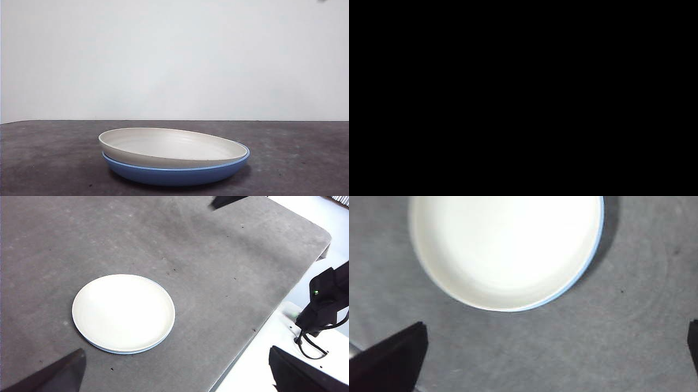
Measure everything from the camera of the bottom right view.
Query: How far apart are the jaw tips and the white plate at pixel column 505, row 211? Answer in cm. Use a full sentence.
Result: From the end effector fingertips to the white plate at pixel column 505, row 211 it is 28.0 cm.
